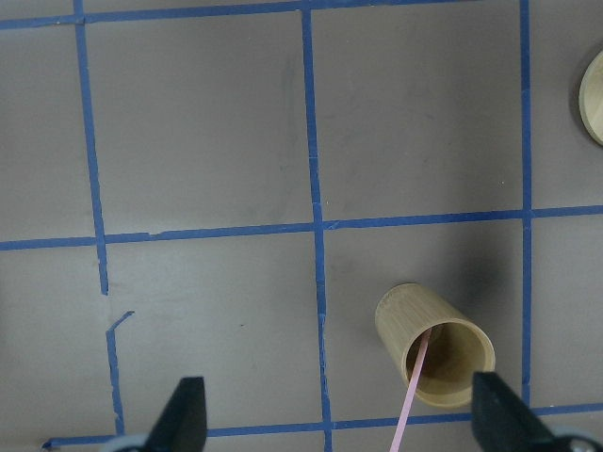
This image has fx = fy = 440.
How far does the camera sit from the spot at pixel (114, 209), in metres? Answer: Somewhere near 0.488 metres.
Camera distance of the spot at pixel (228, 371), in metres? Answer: I'd estimate 0.511 metres.
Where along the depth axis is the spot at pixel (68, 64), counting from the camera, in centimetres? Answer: Roughly 47.0 centimetres from the viewpoint.
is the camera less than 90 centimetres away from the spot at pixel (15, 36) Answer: Yes
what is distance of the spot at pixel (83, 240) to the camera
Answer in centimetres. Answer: Around 49.2 centimetres.
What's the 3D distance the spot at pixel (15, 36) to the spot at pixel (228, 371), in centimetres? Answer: Roughly 43.6 centimetres in a straight line.
